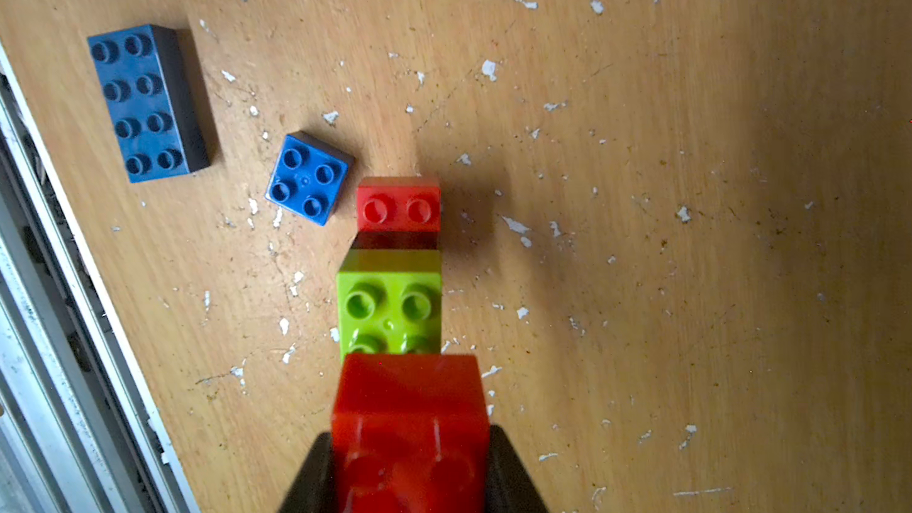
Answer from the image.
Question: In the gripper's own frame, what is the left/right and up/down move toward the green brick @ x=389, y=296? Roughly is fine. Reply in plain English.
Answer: The alignment correction needed for the green brick @ x=389, y=296 in the gripper's own frame is 3 mm left and 13 mm up.

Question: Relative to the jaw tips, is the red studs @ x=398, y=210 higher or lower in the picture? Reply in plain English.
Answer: The red studs @ x=398, y=210 is higher in the picture.

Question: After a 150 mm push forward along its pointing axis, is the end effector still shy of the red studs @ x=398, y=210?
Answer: No

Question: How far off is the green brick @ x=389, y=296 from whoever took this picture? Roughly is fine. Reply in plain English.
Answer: The green brick @ x=389, y=296 has a depth from the camera of 123 mm.

